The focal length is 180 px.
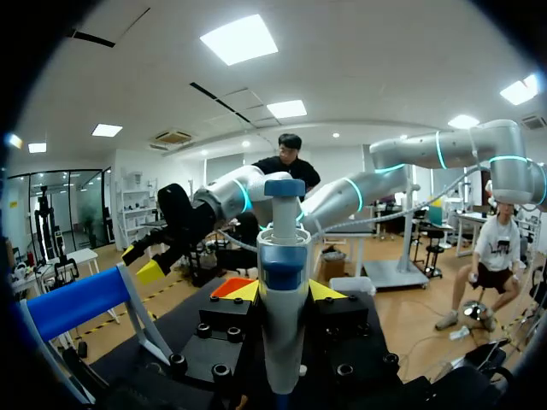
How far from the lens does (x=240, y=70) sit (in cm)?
158.6

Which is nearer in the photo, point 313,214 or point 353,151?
point 313,214

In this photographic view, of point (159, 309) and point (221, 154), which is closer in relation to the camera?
point (159, 309)

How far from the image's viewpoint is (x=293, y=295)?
0.272 ft

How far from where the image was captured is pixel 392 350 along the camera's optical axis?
2.862ft

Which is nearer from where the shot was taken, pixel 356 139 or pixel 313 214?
pixel 313 214

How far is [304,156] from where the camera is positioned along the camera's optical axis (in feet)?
16.745

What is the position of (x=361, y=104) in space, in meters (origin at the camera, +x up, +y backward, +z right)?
(1.849, -2.465, 1.340)

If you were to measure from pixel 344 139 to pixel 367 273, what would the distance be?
360.6cm

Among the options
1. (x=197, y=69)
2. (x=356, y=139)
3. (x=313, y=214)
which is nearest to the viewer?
(x=313, y=214)

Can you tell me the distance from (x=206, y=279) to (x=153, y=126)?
298.7 centimetres

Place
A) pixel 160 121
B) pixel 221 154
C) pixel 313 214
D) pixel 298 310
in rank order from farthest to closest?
pixel 221 154 > pixel 160 121 > pixel 313 214 > pixel 298 310

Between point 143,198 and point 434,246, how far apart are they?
6.130m

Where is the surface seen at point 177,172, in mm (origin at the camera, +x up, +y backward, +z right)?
(1331, -5032, -3361)

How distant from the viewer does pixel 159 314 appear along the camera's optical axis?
1343 mm

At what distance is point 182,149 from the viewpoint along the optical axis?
13.698ft

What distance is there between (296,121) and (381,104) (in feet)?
5.874

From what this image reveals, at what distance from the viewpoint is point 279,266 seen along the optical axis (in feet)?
0.253

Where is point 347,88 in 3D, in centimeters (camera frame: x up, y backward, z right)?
(177.9, -200.7, 92.8)

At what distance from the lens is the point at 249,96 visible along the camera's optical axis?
7.524ft

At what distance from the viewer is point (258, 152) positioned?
18.289 feet

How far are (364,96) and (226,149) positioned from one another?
4030 millimetres

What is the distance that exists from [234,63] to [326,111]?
2037 millimetres
